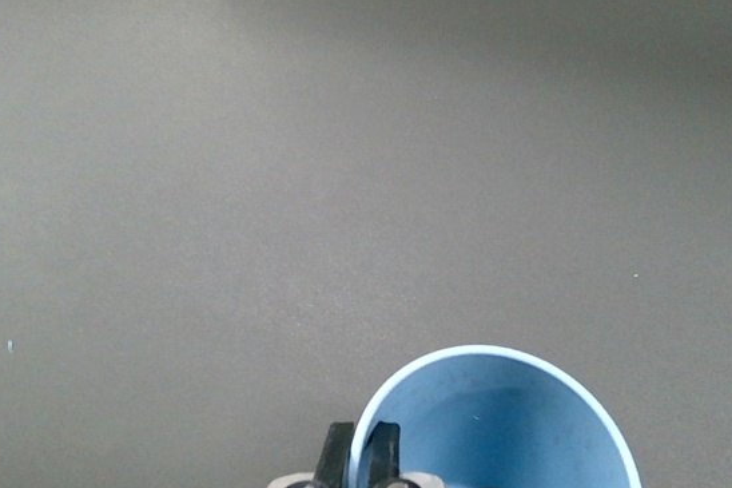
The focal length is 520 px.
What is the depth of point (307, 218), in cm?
31.3
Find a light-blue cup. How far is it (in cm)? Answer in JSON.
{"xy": [490, 416], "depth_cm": 17.5}
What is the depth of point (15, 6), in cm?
46.5
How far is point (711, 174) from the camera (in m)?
0.272
